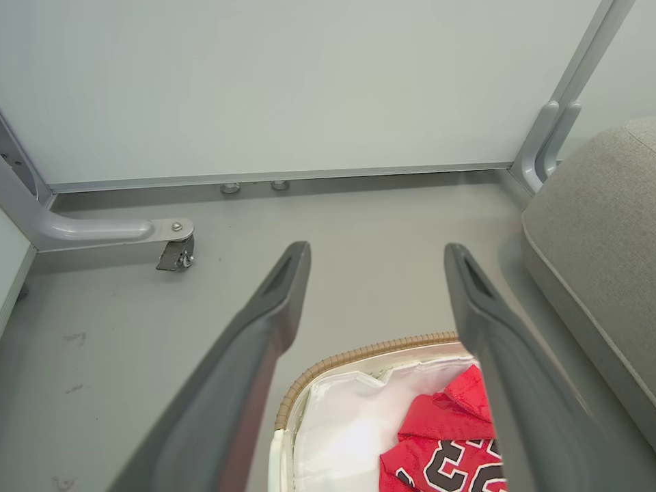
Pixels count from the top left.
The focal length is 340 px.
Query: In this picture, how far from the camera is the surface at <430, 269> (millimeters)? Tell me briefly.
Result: The range from the camera to the surface at <430, 269> is 614mm.
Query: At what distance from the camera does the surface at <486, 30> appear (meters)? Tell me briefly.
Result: The camera is separated from the surface at <486, 30> by 0.502m.
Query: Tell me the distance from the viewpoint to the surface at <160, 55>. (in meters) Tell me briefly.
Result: The surface at <160, 55> appears at a camera distance of 0.458m.
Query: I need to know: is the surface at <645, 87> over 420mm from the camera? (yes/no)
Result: yes
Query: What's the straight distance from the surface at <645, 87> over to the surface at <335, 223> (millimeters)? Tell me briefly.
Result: The direct distance between the surface at <645, 87> and the surface at <335, 223> works out to 771mm.
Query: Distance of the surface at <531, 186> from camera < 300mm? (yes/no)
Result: no
